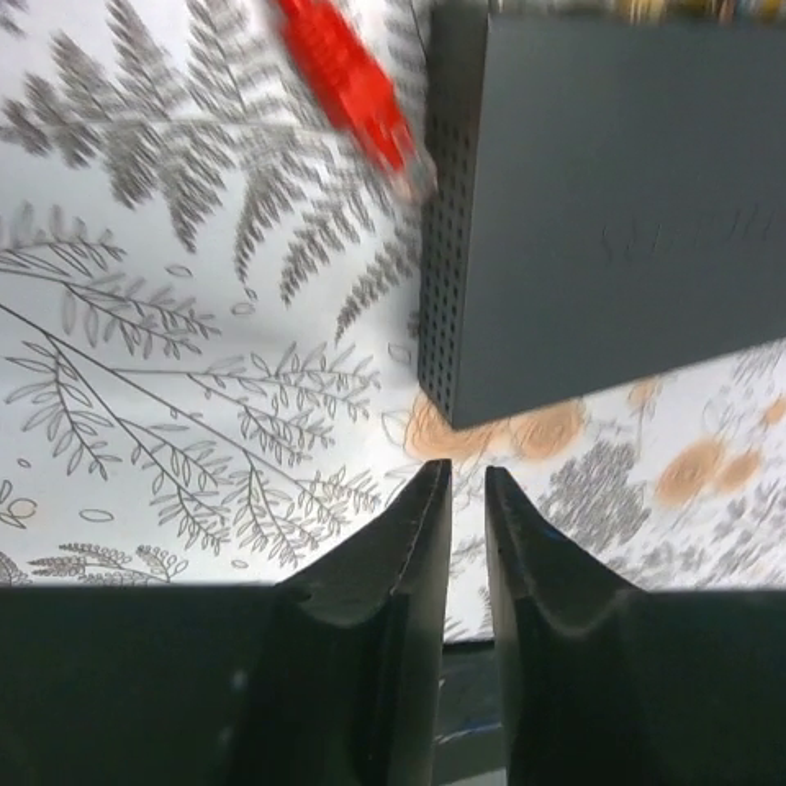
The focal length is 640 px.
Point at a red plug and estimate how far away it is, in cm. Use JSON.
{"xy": [356, 94], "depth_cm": 12.7}
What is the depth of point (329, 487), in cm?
19.9
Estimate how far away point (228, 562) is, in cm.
19.7
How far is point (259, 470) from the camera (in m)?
0.182
